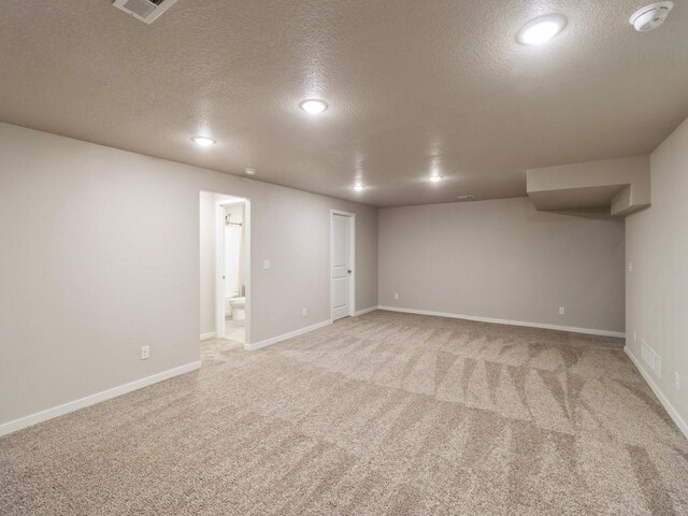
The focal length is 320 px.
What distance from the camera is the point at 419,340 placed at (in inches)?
194

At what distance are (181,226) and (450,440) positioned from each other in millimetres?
3407

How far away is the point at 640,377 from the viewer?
3457 millimetres

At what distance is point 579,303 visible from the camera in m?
5.35

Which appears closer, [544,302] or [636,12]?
[636,12]

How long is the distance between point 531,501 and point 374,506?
34.7 inches

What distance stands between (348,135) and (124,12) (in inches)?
67.7

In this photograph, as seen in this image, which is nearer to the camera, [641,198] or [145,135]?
[145,135]

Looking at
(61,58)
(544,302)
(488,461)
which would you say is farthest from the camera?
(544,302)

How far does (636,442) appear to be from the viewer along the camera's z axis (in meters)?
2.32

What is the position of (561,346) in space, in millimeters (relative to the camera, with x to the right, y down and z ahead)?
(3124, 1273, 4586)

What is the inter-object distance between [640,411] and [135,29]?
4395 mm

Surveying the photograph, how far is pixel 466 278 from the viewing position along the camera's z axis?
253 inches

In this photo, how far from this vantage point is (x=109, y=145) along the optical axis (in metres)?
3.00

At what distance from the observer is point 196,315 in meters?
3.84

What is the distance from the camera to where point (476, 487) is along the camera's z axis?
6.22 feet

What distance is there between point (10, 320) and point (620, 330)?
7519 millimetres

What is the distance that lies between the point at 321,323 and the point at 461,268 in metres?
3.02

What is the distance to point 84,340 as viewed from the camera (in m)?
2.90

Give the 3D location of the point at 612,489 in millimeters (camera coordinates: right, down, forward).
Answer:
(1570, 1356, 1871)

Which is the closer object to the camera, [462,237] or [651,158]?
[651,158]

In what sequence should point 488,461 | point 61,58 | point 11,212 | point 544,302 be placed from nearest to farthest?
point 61,58, point 488,461, point 11,212, point 544,302

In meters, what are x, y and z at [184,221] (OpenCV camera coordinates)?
(-1.84, -0.41, 3.68)
